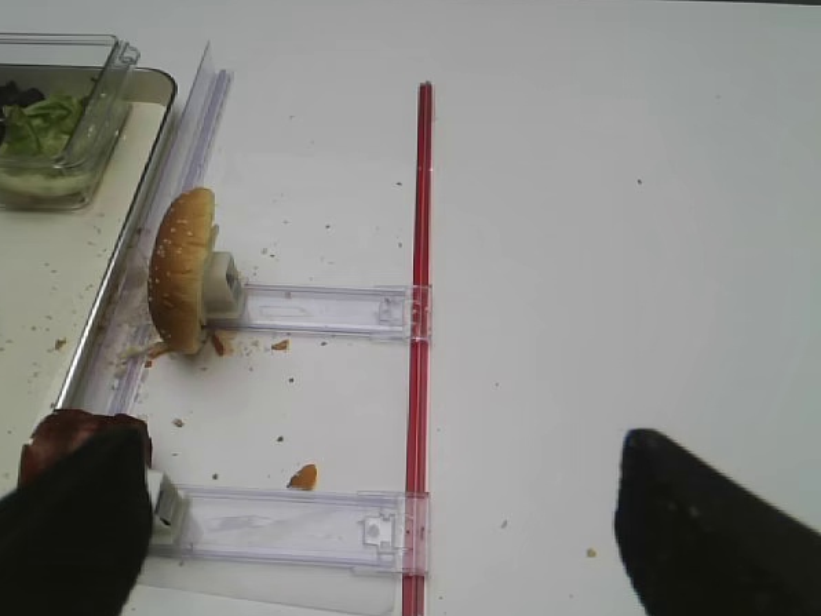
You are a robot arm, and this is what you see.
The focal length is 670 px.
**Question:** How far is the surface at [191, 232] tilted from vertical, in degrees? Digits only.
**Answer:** 80

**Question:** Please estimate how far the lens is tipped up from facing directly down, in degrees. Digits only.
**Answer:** 36

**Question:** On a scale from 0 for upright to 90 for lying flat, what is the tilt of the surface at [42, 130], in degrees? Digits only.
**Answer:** 82

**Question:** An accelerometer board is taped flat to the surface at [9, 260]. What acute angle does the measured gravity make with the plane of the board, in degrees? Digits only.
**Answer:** 90

